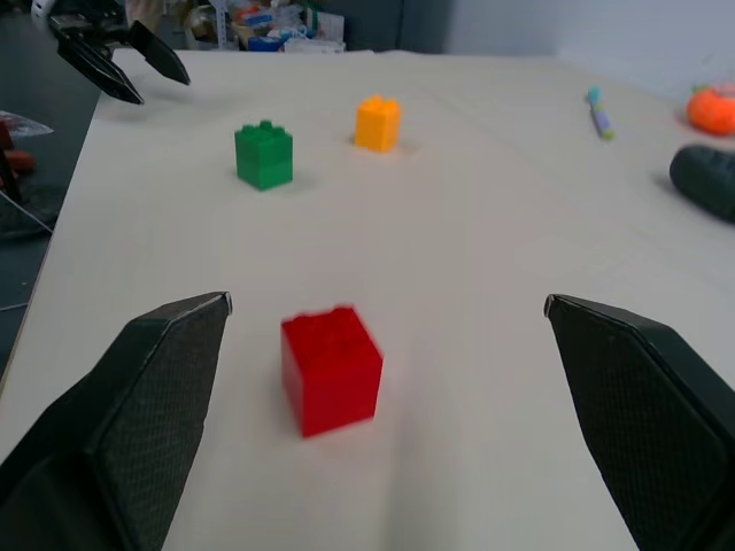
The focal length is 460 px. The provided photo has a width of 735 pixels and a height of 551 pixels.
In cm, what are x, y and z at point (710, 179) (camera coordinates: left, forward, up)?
(-29.5, 37.8, 7.9)

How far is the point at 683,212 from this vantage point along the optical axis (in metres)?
0.370

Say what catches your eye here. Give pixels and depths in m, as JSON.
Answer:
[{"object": "red cube", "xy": [330, 371], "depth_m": 0.162}]

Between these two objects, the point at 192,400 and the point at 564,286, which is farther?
the point at 564,286

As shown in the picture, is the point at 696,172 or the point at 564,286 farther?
the point at 696,172

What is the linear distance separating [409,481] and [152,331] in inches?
4.99

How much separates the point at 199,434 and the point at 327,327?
0.097m

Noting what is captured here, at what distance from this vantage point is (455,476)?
16.7 cm

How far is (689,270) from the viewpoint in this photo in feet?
0.970

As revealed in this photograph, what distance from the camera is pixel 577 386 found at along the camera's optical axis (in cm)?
8.8

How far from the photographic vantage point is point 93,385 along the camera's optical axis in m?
0.061

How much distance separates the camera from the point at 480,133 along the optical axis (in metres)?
0.481

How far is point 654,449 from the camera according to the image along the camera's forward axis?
6.6cm

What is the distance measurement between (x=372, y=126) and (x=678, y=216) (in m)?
0.264

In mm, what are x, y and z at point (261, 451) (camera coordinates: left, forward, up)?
(38, 171, -68)

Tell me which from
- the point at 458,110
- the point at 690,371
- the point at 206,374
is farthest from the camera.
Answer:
the point at 458,110

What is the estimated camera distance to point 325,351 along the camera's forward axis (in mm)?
167

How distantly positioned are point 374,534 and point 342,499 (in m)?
0.016
